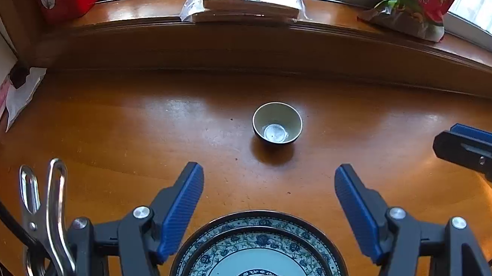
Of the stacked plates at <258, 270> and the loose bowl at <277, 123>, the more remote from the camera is the loose bowl.
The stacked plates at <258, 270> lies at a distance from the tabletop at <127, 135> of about nine inches.
